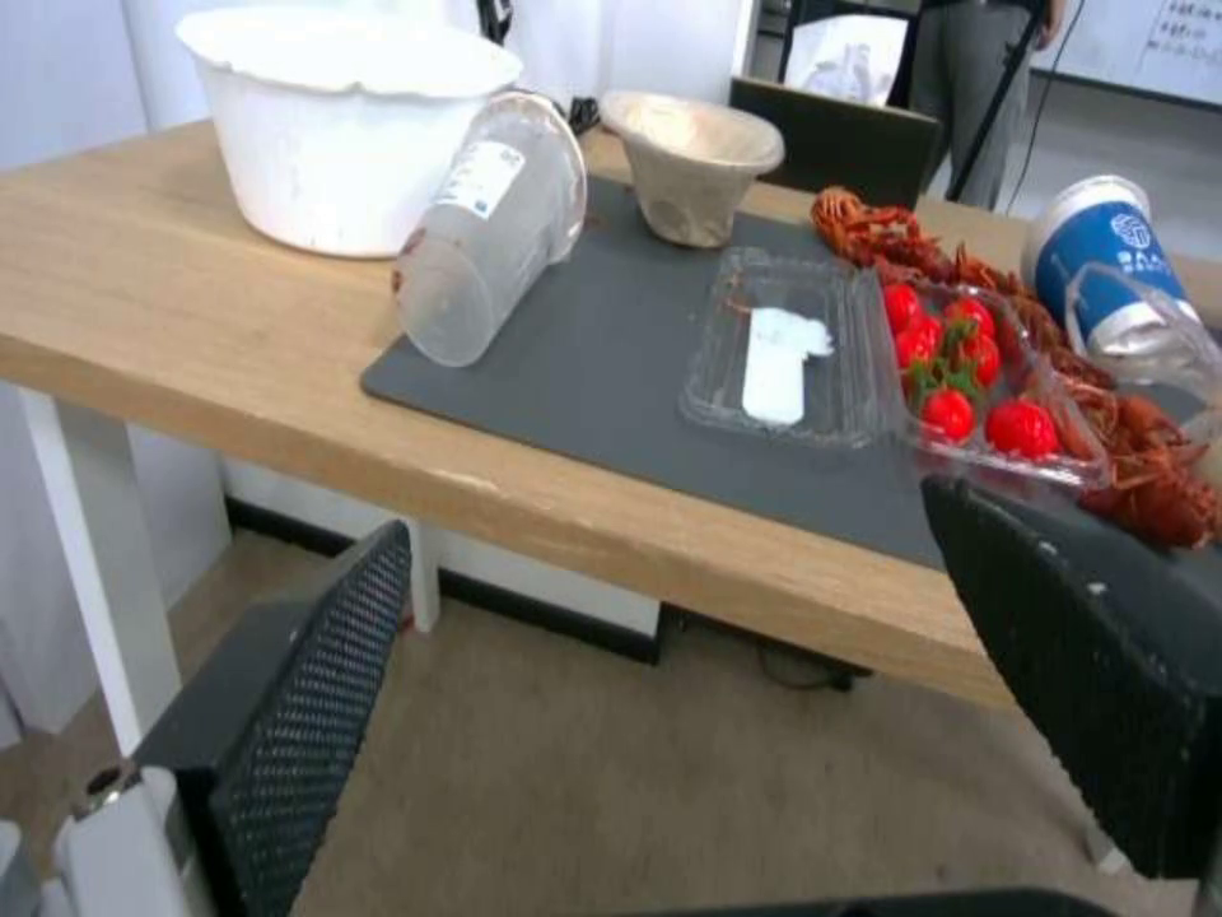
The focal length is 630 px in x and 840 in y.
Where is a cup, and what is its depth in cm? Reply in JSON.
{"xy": [507, 214], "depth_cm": 34.0}
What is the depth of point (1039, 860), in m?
1.065
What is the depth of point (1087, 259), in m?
0.465
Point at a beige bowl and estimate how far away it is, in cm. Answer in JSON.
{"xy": [681, 182], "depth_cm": 46.7}
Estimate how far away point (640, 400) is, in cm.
34.4
